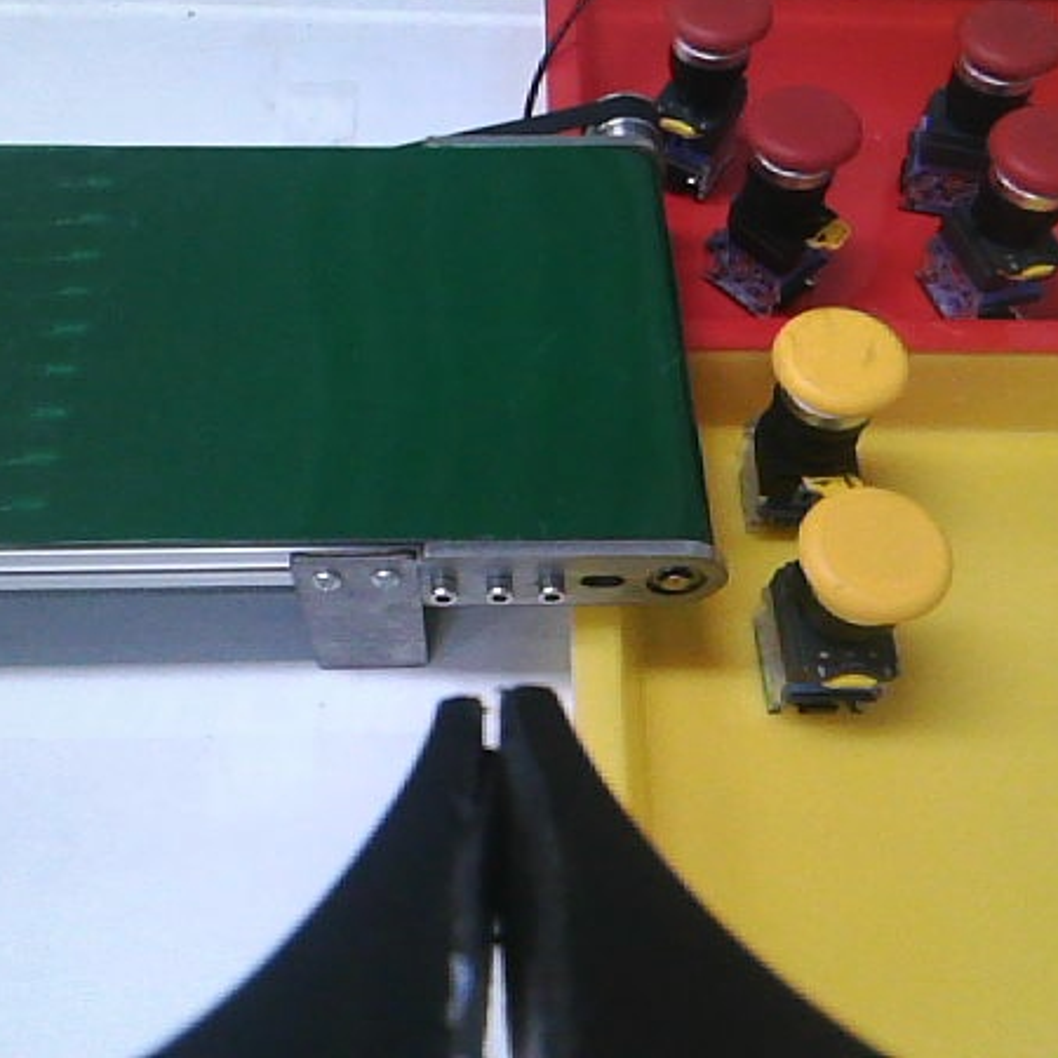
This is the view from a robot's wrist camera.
The breadth of the yellow button at 873,553 is about 3.6 cm.
The z-distance from the camera to the yellow tray is 32.3 cm.
The real-world distance between the round red push button at 1014,41 and the yellow tray at 995,864 is approximately 27.2 cm.
The yellow button at 873,553 is at a depth of 28.9 cm.
